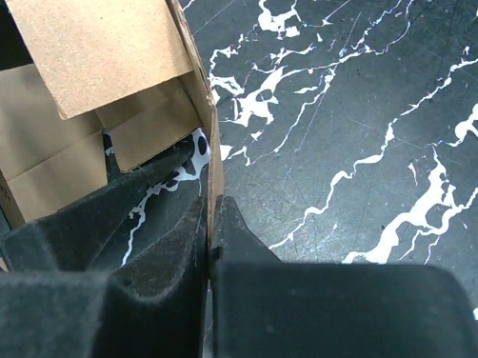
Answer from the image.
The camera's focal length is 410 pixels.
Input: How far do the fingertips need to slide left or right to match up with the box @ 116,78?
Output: left by 29 millimeters
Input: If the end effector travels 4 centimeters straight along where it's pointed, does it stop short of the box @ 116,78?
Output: no
